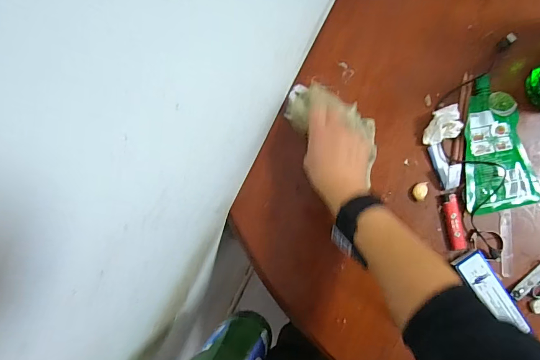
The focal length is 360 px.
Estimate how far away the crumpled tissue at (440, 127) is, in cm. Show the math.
Edge pixels: (422, 137), (463, 123)
Actual size: about 6.2 cm
Apparent size = sqrt((463 - 422)^2 + (137 - 123)^2) = 43 px
Depth = focal length * actual size / apparent size = 360 * 6.2 / 43 = 51.9 cm
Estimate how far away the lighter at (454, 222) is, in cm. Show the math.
Edge pixels: (447, 194), (461, 251)
Actual size: about 8.4 cm
Apparent size = sqrt((461 - 447)^2 + (251 - 194)^2) = 59 px
Depth = focal length * actual size / apparent size = 360 * 8.4 / 59 = 51.3 cm
